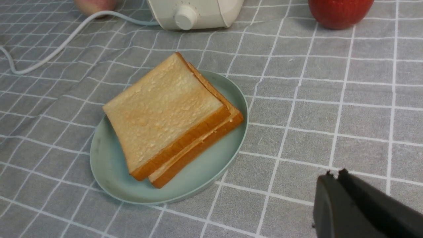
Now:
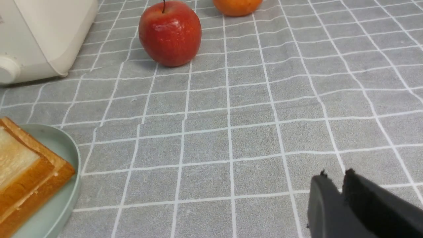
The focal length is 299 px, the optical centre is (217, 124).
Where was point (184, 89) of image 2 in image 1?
[345, 56]
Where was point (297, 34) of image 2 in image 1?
out of view
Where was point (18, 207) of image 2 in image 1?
[202, 140]
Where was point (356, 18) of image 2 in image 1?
out of view
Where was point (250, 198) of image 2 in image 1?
[408, 183]
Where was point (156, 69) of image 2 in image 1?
[316, 29]
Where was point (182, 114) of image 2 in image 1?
[341, 83]
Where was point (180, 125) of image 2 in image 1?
[340, 94]
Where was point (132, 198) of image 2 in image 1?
[288, 153]
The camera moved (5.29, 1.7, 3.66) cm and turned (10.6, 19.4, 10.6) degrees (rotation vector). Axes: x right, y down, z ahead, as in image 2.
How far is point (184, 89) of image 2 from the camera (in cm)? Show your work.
Match in image 1: (345, 56)
Lens distortion: small
With the camera's turn undone = (345, 56) rotated by (-10.6, -19.4, -10.6) degrees = (227, 104)
Parallax in x = 227 - 184 = 43 px
Pixels from centre = 227 - 217 = 10 px
Depth = (focal length × move right - pixels from centre × move ahead) / parallax = (299 × 5.29 - 10 × 3.66) / 43 = (1581.71 - 36.6) / 43 = 1545.11 / 43 = 35.9 cm
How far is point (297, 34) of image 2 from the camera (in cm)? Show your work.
Match in image 1: out of view, so can't triangulate
Depth ≈ 42.3 cm
